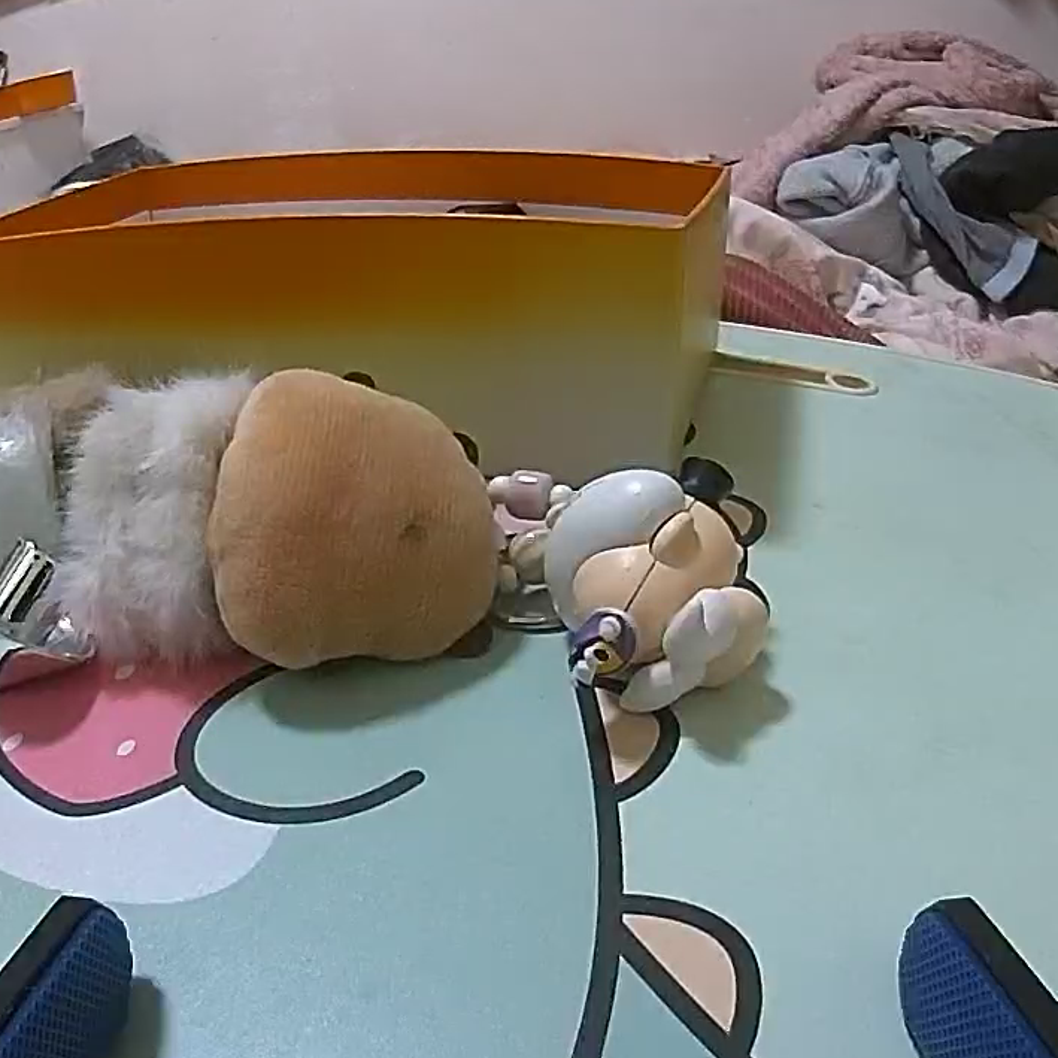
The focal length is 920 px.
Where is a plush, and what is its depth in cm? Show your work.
Position in the image: (352, 533)
Opposite edges: (208, 524), (491, 505)
Apparent size = √((491 - 208)² + (524 - 505)²) = 284 px
Actual size ≈ 5.5 cm
Distance = focal length · actual size / apparent size = 920 · 5.5 / 284 = 17.8 cm
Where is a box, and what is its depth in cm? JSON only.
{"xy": [543, 297], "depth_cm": 20.8}
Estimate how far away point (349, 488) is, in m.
0.164
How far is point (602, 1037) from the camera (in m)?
0.117
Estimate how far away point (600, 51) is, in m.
1.112
